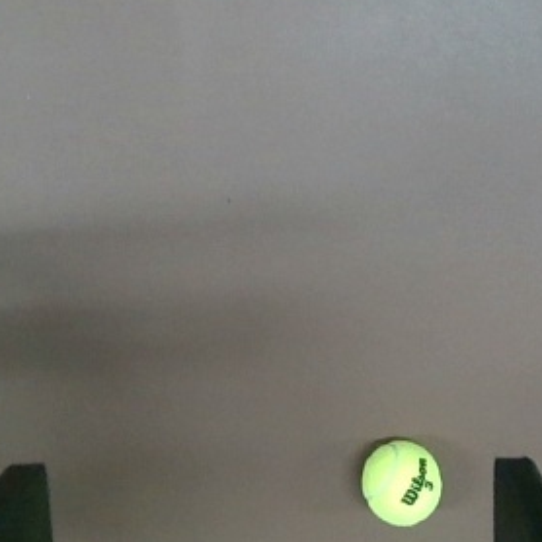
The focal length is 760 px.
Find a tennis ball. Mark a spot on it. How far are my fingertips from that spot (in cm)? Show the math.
Where the fingertips would meet: pixel (272, 470), depth ≈ 16.4 cm
Tennis ball: pixel (402, 480), depth ≈ 62.3 cm
Ahead = object depth - fingertip depth = 62.3 - 16.4 = 45.9 cm
Right of the fingertips ≈ 7.7 cm
Down from the fingertips ≈ 17.6 cm
Total distance = sqrt(ahead^2 + right^2 + down^2) = sqrt(45.9^2 + 7.7^2 + 17.6^2) = 49.8 cm
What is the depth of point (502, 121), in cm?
63.4
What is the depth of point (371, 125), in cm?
63.8
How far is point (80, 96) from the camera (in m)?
0.641
